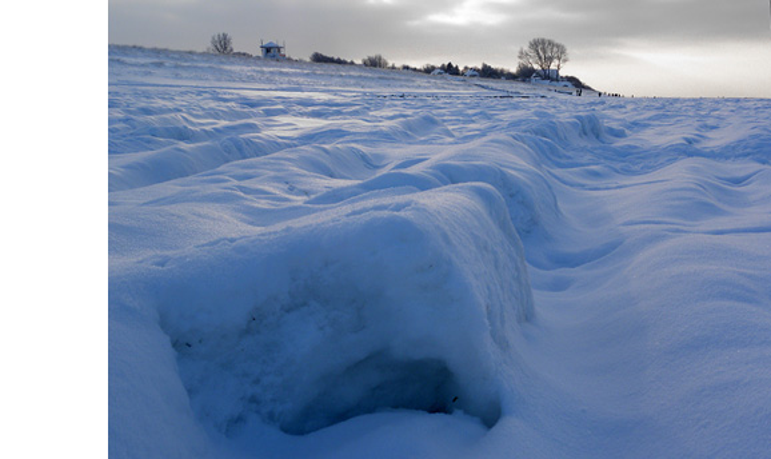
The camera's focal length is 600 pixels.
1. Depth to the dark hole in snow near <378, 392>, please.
Depth: 1.41 m.
